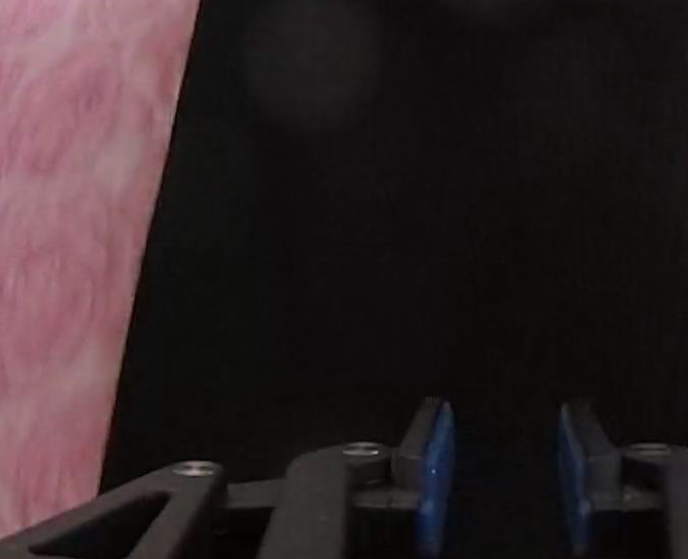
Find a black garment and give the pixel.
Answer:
(462, 68)

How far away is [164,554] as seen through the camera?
0.081 metres

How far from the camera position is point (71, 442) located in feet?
0.979

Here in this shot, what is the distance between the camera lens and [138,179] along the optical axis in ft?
1.103

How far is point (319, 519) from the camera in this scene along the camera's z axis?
8.8cm

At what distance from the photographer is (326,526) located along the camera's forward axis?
0.283 ft

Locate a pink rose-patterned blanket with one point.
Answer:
(10,212)

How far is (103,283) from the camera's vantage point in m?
0.322
